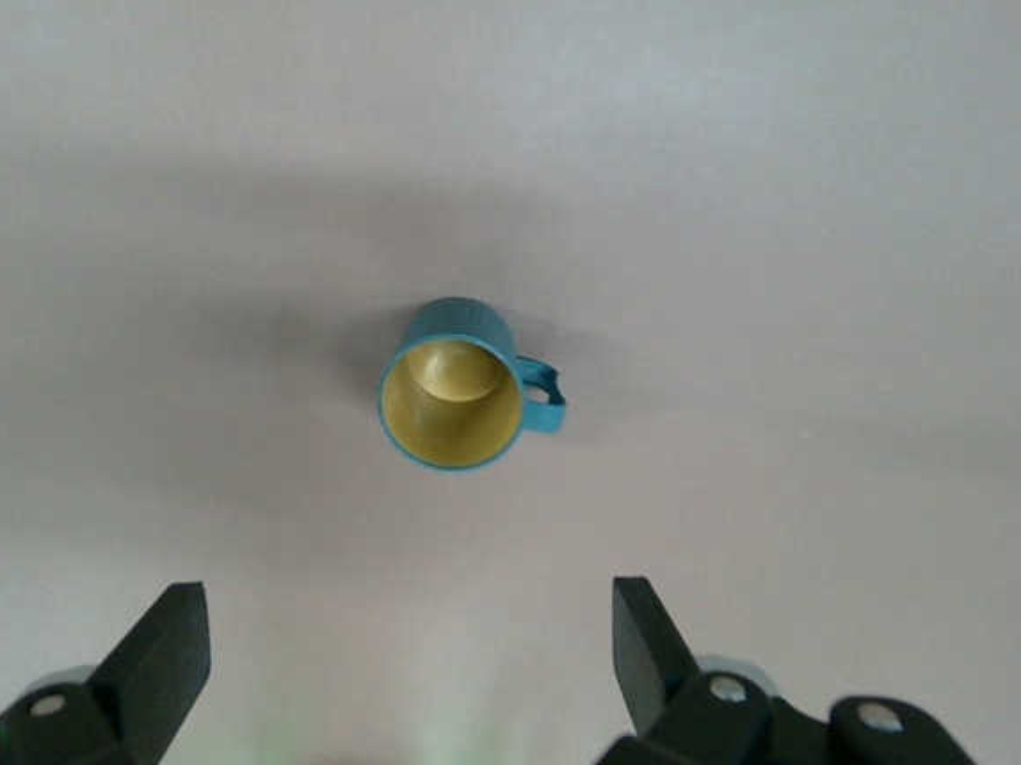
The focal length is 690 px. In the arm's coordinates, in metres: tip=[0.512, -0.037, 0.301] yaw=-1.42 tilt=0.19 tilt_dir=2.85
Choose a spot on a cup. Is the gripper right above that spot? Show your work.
Cup: at (454, 401)
Spot straight below the gripper: (467, 321)
Gap right in the picture ≈ -0.011 m
Gap up in the picture ≈ -0.068 m
Picture right, in the arm's axes = (cos(yaw), sin(yaw)) = (cos(-1.42), sin(-1.42)) = (0.150, -0.989)
Picture up, in the arm's axes = (-sin(yaw), cos(yaw)) = (0.989, 0.150)
Move = gap right * picture right + gap up * picture up = -0.011 * (0.150, -0.989) + (-0.068) * (0.989, 0.150) = (-0.069, 0.001) m
Target = tip + move = (0.512, -0.037) + (-0.069, 0.001) = (0.443, -0.036) m
Distance to move = sqrt((-0.069)^2 + 0.001^2) = 0.069 m
Lined up (within 0.02 m)? 0.069 >= 0.02, so no
